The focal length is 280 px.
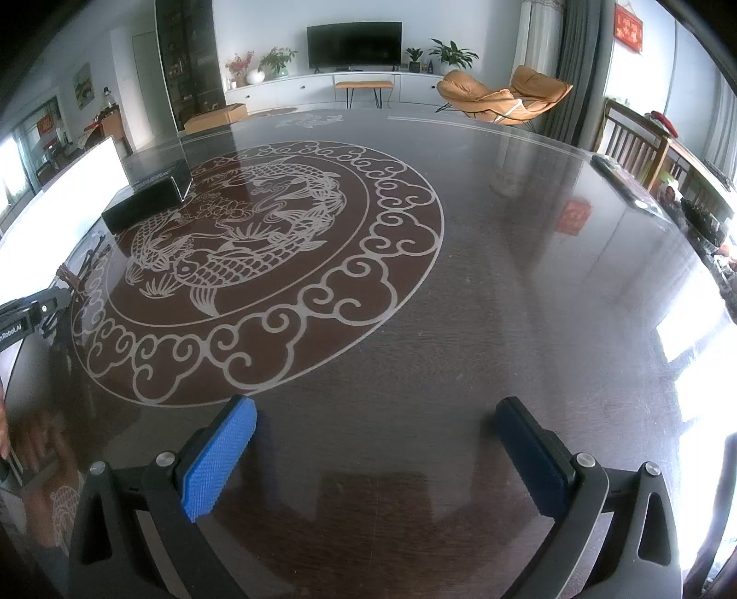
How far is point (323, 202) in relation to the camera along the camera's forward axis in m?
0.213

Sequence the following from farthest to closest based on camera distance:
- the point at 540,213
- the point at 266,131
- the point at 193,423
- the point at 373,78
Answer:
1. the point at 373,78
2. the point at 266,131
3. the point at 540,213
4. the point at 193,423

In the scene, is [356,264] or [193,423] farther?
[356,264]

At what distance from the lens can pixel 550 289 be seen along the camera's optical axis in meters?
0.159

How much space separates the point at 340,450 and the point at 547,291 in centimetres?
15.3

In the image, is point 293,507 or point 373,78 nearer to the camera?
point 293,507

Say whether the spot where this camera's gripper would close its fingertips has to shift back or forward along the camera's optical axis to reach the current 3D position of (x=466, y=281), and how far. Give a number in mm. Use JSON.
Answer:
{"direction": "forward", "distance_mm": 33}

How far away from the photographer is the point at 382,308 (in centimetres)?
15.0

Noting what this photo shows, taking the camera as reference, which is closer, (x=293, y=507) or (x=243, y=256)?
(x=293, y=507)

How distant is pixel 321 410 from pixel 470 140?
0.384 m

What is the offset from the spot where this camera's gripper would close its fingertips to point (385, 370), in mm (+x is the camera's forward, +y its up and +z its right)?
(0, 12, 4)

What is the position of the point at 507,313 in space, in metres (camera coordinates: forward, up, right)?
(0.148, 0.002, 0.075)

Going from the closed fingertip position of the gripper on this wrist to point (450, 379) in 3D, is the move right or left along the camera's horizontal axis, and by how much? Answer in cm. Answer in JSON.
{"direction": "right", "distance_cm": 3.4}

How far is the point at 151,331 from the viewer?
140 mm

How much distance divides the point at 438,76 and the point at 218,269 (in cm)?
262.4

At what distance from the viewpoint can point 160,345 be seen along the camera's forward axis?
13.5cm

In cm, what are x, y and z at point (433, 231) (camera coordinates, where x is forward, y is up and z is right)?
(19.0, 5.9, 4.1)

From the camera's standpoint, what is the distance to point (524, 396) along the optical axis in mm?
119

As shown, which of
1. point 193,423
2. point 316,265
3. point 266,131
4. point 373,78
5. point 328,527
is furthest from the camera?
point 373,78

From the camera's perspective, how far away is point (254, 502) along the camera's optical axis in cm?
9.1

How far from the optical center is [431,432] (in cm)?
11.2

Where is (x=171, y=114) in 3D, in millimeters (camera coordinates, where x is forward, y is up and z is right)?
(2100, 2478, -2483)

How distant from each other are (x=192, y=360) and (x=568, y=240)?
284 mm

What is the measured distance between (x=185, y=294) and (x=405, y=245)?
0.150m

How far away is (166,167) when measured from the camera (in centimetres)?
22.2

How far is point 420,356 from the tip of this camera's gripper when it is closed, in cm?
2.8

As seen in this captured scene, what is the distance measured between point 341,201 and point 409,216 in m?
0.057
